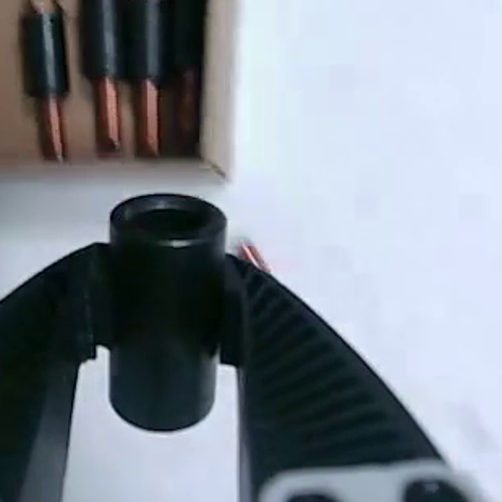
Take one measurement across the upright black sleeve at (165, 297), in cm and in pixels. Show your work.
Actual size ≈ 4.4 cm
Edges: (165, 195), (165, 431)
Size in pixels = 431 − 195 = 236 px
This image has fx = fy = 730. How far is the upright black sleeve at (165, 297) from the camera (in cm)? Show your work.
Distance from the camera = focal length × actual size ÷ size in pixels = 730 × 4.4 ÷ 236 = 13.6 cm
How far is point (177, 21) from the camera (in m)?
0.299
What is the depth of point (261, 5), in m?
0.313
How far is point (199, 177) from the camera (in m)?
0.306
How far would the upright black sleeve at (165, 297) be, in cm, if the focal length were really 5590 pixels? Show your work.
Distance from the camera = focal length × actual size ÷ size in pixels = 5590 × 4.4 ÷ 236 = 104.2 cm
